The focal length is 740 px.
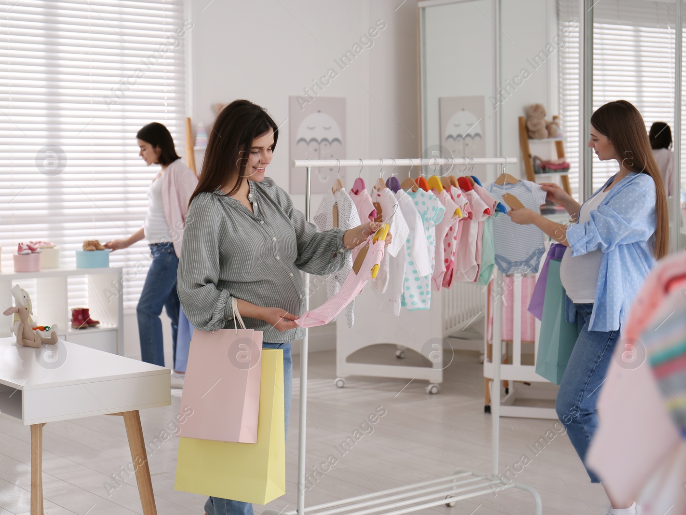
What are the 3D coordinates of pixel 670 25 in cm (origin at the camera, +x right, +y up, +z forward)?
(168, 119, 380)

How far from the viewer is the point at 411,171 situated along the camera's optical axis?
18.6ft

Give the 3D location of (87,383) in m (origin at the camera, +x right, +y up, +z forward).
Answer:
(-0.69, -0.34, 2.00)

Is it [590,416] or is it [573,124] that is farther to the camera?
[573,124]

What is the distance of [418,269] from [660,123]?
6.84ft

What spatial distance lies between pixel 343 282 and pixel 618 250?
0.85m

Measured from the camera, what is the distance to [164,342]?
198 inches

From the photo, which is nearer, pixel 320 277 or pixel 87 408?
pixel 87 408

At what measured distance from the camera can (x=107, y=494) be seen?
2775 mm

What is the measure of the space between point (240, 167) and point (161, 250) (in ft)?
7.81

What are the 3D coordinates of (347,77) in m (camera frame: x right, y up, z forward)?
(0.04, 1.33, 5.50)

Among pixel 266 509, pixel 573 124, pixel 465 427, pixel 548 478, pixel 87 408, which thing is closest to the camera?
pixel 87 408

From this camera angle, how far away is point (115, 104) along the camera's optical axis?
15.4ft

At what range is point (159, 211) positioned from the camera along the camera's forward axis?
4243mm

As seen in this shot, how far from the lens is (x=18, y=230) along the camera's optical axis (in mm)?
4412

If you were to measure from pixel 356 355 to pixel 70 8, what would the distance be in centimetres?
295

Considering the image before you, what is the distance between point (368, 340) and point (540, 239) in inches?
77.1

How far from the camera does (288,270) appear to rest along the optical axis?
2.07 metres

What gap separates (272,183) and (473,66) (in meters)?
3.18

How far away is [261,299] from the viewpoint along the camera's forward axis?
2009mm

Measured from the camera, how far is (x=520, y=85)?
474 centimetres

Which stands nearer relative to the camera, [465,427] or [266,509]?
[266,509]

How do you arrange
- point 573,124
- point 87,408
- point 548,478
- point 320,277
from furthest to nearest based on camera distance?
point 320,277
point 573,124
point 548,478
point 87,408
